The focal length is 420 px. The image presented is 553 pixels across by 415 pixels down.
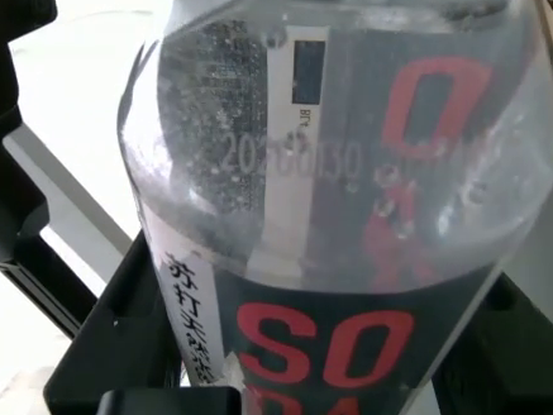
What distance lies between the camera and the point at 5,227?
0.27 meters

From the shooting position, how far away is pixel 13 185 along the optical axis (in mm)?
265

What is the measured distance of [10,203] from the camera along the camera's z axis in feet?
0.87

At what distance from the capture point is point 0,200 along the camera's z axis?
0.26m
